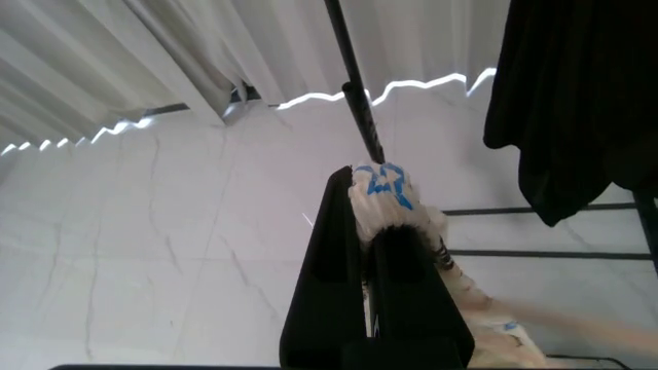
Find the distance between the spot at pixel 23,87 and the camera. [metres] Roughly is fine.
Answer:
Roughly 1.8 m from the viewpoint.
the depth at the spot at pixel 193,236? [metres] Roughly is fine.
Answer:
Somewhere near 1.5 m.
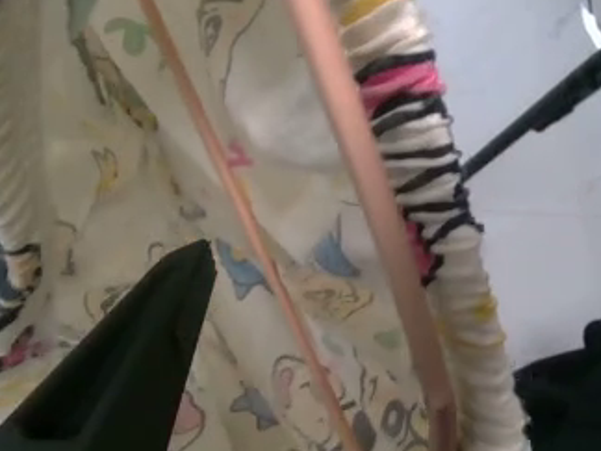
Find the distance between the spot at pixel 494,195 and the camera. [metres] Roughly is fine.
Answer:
Roughly 1.3 m from the viewpoint.
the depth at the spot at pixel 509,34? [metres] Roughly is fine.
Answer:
Somewhere near 1.5 m.
